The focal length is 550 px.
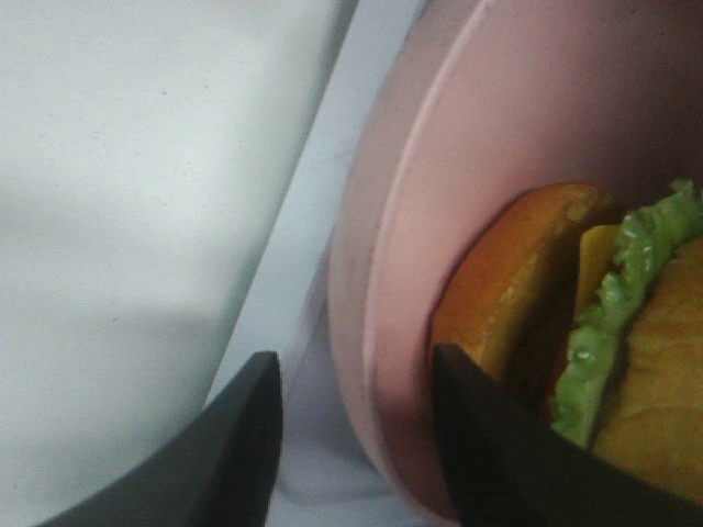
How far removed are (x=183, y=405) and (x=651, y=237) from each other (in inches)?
6.10

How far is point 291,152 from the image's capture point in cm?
18.6

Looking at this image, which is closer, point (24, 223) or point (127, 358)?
point (24, 223)

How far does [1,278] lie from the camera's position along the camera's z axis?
0.458ft

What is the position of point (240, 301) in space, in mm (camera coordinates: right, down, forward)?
(-39, 20, 189)

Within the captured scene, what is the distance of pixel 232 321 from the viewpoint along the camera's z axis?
190mm

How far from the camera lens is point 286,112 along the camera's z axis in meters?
0.180

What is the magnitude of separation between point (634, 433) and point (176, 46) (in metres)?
0.157

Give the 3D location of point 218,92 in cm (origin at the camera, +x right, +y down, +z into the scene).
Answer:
(-4.0, -4.5, 16.4)

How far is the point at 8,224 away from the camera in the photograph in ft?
0.452

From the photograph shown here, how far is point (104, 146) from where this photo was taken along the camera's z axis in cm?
14.7

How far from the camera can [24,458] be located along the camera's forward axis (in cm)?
15.9

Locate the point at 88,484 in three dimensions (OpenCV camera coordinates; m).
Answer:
(-0.083, 0.076, 0.175)

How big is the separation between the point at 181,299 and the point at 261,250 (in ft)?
0.101

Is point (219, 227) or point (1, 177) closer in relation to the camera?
point (1, 177)

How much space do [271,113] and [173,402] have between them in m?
0.102

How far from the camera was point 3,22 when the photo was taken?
4.94 inches

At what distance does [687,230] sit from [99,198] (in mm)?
164

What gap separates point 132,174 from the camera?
15.3 centimetres

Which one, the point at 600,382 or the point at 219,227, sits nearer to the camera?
the point at 600,382

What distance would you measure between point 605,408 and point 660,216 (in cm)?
5.4
